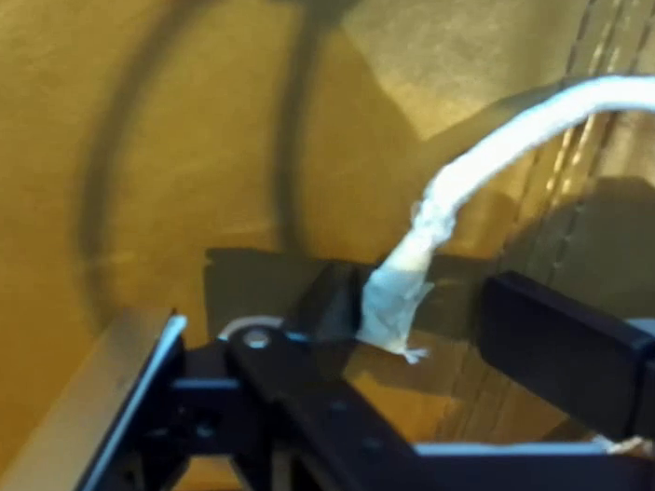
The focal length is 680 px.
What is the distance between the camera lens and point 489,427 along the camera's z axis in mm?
163

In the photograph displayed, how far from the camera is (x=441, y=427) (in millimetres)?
163

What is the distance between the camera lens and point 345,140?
0.14 m

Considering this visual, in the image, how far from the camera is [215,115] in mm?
141

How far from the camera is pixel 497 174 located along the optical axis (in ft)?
0.47

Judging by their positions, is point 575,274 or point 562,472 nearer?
point 562,472

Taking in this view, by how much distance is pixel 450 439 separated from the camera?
0.16 meters

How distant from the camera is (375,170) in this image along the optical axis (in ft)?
0.47

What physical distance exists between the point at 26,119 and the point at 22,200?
1.8 cm

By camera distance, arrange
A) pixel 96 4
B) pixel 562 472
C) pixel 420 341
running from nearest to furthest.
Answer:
pixel 562 472 < pixel 96 4 < pixel 420 341

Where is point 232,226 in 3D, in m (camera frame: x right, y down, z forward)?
(-0.021, -0.004, 0.149)

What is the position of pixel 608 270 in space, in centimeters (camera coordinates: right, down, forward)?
(6.0, 0.5, 14.8)

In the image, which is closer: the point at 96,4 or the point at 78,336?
the point at 96,4

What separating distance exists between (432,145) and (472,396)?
0.06m

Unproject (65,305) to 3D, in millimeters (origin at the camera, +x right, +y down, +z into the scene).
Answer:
(-61, 14, 157)

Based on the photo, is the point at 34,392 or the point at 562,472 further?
the point at 34,392

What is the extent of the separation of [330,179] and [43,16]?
0.07 m

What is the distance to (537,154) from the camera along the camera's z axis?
14.1cm

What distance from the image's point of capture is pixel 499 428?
0.16 metres

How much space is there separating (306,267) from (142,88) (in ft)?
0.17

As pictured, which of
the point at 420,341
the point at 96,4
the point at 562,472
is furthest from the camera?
the point at 420,341
